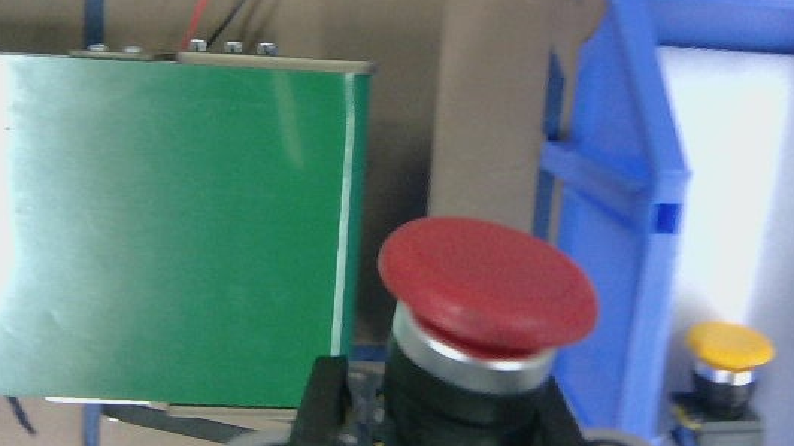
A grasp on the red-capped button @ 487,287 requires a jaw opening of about 1.6 inches.
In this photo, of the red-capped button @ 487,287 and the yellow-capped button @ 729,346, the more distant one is the yellow-capped button.
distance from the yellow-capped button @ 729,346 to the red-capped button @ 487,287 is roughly 10.2 inches
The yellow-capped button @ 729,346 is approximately 1.5 inches in width.
